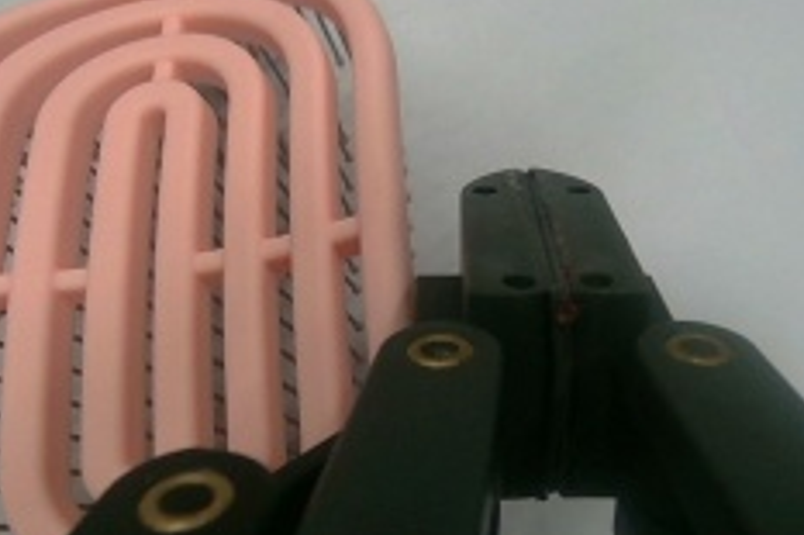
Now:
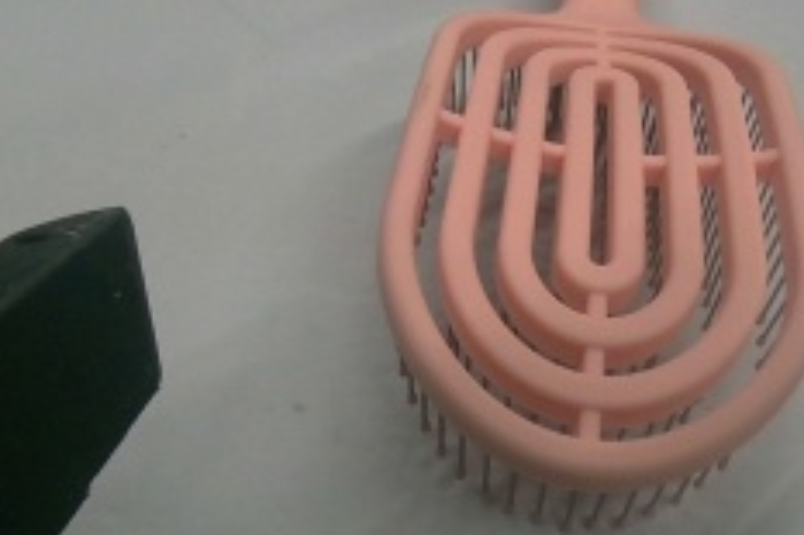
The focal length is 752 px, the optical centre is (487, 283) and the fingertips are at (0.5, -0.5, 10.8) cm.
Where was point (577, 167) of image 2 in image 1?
[98, 304]
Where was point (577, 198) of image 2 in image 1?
[98, 362]
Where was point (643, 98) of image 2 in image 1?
[212, 132]
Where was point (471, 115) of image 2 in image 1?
out of view
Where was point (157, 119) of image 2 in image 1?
out of view
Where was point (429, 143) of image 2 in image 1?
out of view
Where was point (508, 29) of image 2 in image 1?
[24, 45]
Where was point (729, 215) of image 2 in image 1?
[300, 346]
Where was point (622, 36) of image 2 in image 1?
out of view
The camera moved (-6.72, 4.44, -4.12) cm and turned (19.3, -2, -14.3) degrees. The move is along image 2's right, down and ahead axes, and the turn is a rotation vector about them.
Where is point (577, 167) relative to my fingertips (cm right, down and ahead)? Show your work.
In image 1: (98, 304)
Lens distortion: small
With the camera's turn undone = (98, 304) rotated by (-19.3, 2, 14.3) degrees = (89, 464)
Shift in x = 89 - 577 = -488 px
Pixels from centre = 89 - 487 = -398 px
Depth = (focal length * move right - pixels from centre * move ahead) / shift = (752 * (-6.72) - (-398) * (-4.12)) / (-488) = (-5053.44 - 1639.76) / (-488) = -6693.2 / (-488) = 13.7 cm
Right of the camera = (x - centre x) * depth / focal length = (577 - 487) * 13.7 / 752 = 1.6 cm
Down from the camera = (y - centre y) * depth / focal length = (167 - 283) * 13.7 / 752 = -2.1 cm
From the fingertips = (right, down, depth) - fingertips = (1.6, -2.1, 13.7) - (0.5, -0.5, 10.8) = (1.1, -1.6, 2.9) cm
Would closing now pinch that exact spot? no
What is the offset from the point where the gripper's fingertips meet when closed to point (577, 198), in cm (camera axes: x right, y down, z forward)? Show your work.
In image 1: (98, 362)
Lens distortion: small
With the camera's turn undone = (98, 362) rotated by (-19.3, 2, 14.3) degrees = (63, 525)
Shift in x = 63 - 577 = -514 px
Pixels from centre = 63 - 487 = -424 px
Depth = (focal length * move right - pixels from centre * move ahead) / shift = (752 * (-6.72) - (-424) * (-4.12)) / (-514) = (-5053.44 - 1746.88) / (-514) = -6800.32 / (-514) = 13.2 cm
Right of the camera = (x - centre x) * depth / focal length = (577 - 487) * 13.2 / 752 = 1.6 cm
Down from the camera = (y - centre y) * depth / focal length = (198 - 283) * 13.2 / 752 = -1.5 cm
From the fingertips = (right, down, depth) - fingertips = (1.6, -1.5, 13.2) - (0.5, -0.5, 10.8) = (1.1, -1.0, 2.4) cm
Would closing now pinch that exact spot? no
